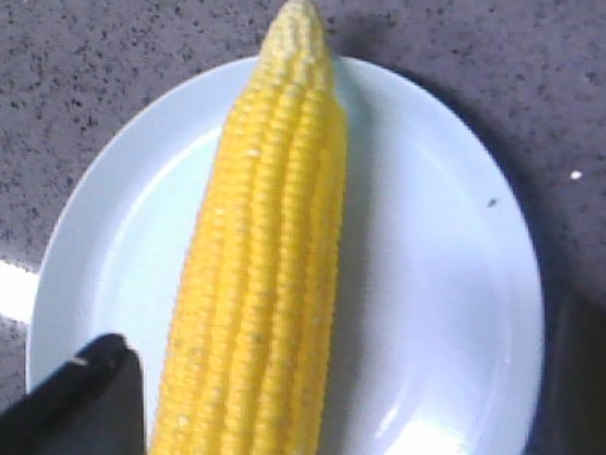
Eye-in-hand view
Prompt: How far does the plate located at (446, 289) lie from the point of view of this shot in cm?
Response: Approximately 22.5 cm

Prompt: What is the true 3D distance from the spot at (96, 108) to the spot at (442, 20) in cm?
Response: Approximately 14.9 cm

Prompt: Where in the image do you see the corn, and how far from the camera (in cm)?
Response: (261, 334), 20.6 cm

